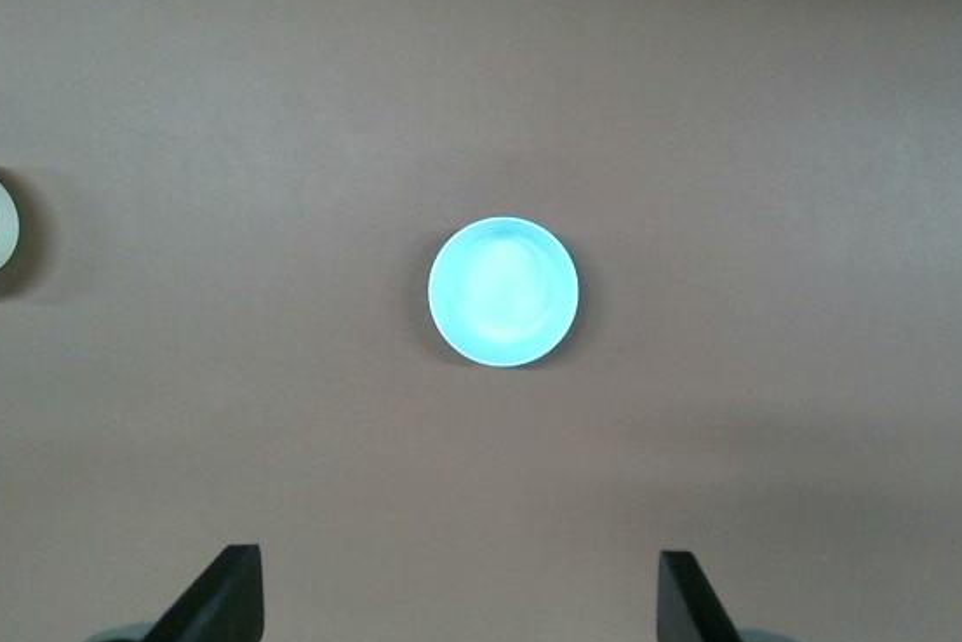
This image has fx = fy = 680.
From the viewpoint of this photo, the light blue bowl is 579 millimeters away.
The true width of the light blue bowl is 123 millimeters.
